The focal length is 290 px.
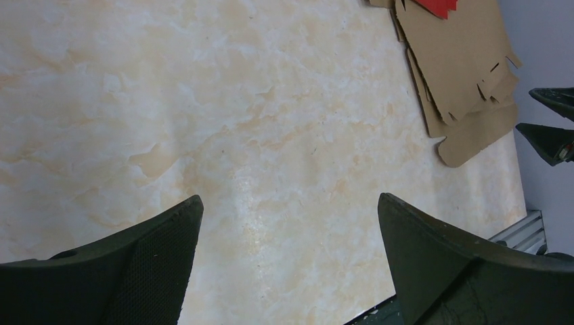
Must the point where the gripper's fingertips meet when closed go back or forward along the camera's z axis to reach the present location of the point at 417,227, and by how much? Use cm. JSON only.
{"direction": "back", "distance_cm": 4.7}

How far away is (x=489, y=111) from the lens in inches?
24.49

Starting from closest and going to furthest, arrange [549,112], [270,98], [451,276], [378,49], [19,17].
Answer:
[451,276] < [19,17] < [270,98] < [378,49] < [549,112]

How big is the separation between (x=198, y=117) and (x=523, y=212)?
2.497 feet

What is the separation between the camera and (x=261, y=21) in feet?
1.16

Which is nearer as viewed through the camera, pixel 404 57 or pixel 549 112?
pixel 404 57

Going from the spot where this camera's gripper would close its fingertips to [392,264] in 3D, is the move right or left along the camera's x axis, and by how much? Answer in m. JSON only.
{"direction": "right", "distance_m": 0.044}

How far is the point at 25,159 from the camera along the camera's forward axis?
0.23 meters

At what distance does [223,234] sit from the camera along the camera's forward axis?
1.006ft

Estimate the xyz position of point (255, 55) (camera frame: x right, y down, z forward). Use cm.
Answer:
(-4.3, -12.7, 34.4)

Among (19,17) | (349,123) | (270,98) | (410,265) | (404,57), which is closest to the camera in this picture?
(410,265)

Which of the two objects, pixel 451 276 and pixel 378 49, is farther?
pixel 378 49

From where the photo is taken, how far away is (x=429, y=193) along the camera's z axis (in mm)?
497

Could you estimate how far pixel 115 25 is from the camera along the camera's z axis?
0.885 feet

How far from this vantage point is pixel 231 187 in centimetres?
31.6

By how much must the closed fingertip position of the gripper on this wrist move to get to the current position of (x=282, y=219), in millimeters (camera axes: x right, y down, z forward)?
(-11, 48, 196)

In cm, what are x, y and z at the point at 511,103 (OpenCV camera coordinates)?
(51.9, -14.0, 68.3)

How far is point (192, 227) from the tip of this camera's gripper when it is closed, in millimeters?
49

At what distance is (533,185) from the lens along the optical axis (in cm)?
72.4

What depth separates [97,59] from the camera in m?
0.26

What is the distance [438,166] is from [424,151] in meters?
0.05

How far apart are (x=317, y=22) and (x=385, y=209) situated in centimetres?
33.8

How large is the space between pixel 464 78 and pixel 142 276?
64.4 cm

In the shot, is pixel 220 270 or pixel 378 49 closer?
pixel 220 270

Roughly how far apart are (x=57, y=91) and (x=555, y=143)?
678 mm

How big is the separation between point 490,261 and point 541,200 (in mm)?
874

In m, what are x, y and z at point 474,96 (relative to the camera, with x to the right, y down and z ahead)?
(0.366, -0.132, 0.580)
